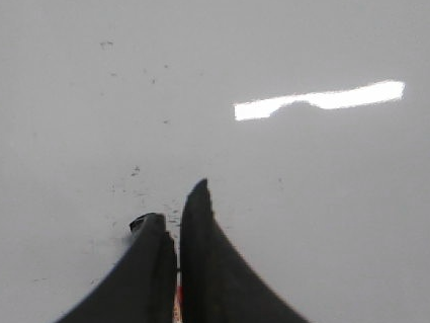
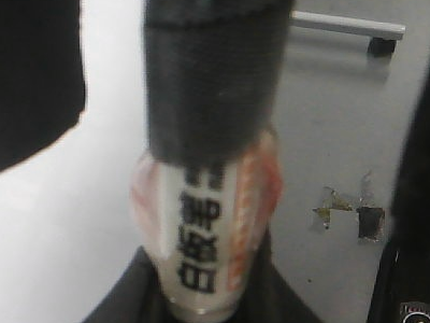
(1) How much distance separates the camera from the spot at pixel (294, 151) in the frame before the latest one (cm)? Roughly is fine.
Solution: 35 centimetres
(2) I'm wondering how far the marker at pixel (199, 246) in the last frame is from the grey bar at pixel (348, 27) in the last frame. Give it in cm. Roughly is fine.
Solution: 118 centimetres
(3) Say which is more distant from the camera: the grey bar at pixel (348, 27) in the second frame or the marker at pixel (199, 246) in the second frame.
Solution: The grey bar
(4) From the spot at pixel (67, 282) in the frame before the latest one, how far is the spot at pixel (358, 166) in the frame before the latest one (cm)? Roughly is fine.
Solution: 22 centimetres
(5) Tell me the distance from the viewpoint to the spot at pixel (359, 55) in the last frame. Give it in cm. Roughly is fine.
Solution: 123 centimetres
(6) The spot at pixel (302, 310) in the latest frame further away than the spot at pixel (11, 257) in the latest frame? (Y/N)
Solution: N
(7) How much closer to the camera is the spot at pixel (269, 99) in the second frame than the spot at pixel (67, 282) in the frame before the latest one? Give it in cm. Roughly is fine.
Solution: 28 centimetres
